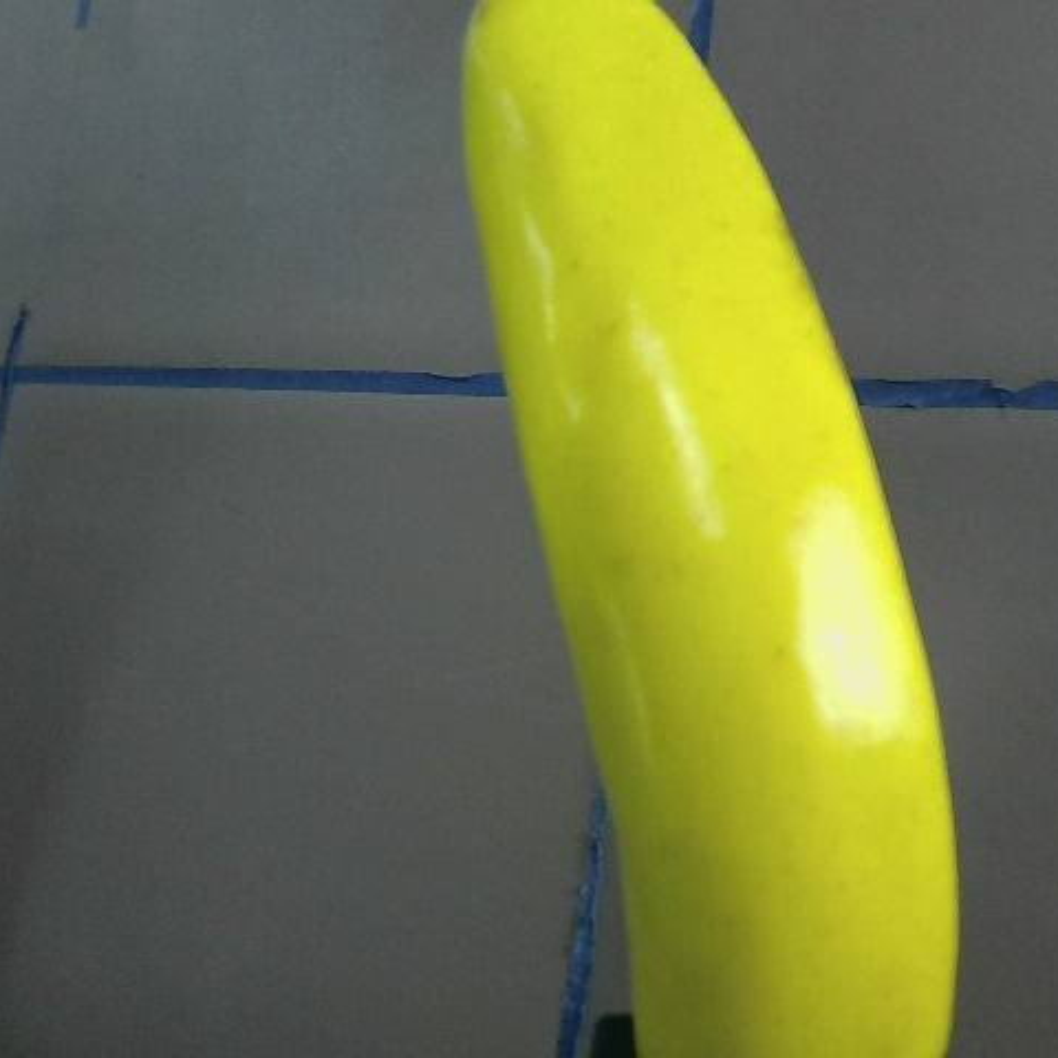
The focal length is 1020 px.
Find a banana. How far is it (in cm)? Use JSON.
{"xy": [732, 589], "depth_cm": 11.4}
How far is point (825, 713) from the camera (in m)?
0.112
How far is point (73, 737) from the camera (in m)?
0.501
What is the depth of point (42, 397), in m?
0.550
